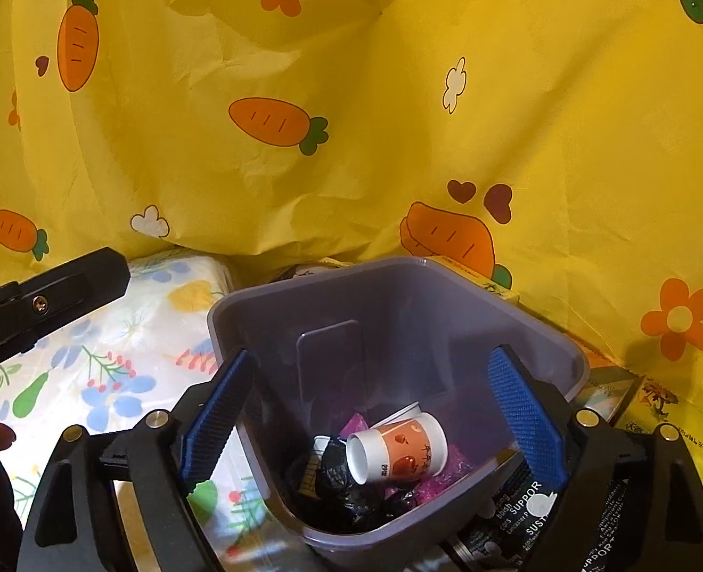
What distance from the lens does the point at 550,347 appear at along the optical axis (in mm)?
224

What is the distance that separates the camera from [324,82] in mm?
455

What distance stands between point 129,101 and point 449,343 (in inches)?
21.64

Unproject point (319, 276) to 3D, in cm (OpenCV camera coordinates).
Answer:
(-3.1, -0.9, 32.1)

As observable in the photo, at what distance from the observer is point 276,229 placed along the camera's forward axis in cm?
56.1

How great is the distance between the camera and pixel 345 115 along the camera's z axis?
495 mm

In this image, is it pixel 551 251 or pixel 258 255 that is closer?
pixel 551 251

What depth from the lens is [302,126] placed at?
1.609 ft

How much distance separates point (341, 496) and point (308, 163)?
0.492 m

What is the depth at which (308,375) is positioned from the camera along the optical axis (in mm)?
348

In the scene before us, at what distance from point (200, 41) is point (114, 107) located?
0.174 meters

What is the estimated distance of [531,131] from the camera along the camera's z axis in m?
0.275

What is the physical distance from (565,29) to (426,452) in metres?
0.424

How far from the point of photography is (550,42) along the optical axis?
204 millimetres

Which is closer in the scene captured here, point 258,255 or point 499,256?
point 499,256

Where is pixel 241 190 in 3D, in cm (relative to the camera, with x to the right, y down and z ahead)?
(-18.7, -15.8, 51.8)

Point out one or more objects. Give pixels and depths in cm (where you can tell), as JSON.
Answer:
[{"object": "paper cup", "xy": [399, 450], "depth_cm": 27.6}, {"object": "crumpled black plastic bag", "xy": [340, 488], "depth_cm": 28.6}, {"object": "black printed package", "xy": [526, 509]}]

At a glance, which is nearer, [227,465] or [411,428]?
[227,465]
